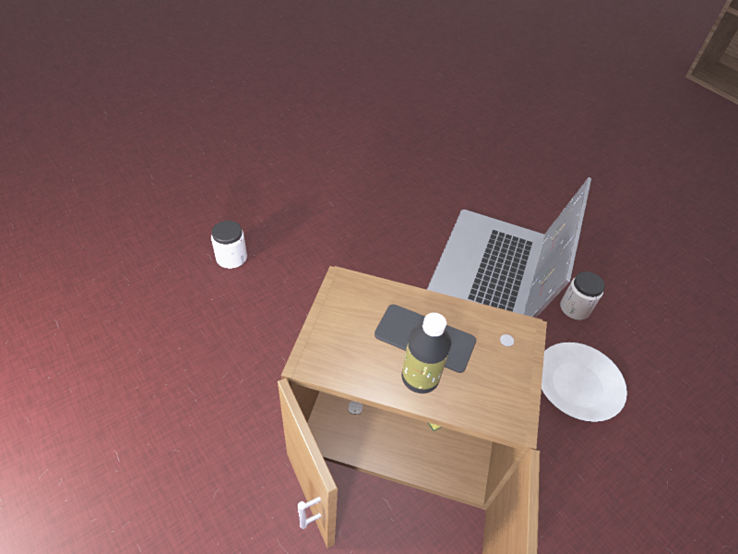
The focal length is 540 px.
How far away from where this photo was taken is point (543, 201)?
1.596m

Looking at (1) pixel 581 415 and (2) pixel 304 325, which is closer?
(2) pixel 304 325

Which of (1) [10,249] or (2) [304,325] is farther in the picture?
(1) [10,249]

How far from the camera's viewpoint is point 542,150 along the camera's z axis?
175.8 cm

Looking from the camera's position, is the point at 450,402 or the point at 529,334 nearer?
the point at 450,402

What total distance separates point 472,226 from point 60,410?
107.0 cm

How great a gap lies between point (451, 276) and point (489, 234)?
0.195 meters

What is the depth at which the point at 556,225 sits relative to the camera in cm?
139.7

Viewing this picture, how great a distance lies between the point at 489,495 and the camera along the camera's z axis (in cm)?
97.5

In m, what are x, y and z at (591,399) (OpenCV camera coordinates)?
(0.483, 0.265, 1.178)

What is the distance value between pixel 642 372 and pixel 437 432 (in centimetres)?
51.3

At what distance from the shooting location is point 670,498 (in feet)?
3.457

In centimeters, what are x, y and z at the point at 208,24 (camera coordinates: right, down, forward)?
(-63.8, -100.5, 216.4)

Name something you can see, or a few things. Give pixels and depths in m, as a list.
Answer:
- plate [582,381]: 1.205 m
- bottle [426,355]: 0.762 m
- jar [229,244]: 1.291 m
- laptop [510,259]: 1.418 m

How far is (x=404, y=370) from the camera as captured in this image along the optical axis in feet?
2.728

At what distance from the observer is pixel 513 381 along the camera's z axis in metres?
0.865

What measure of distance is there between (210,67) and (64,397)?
1311 mm

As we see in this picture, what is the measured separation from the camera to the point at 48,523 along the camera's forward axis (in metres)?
0.954
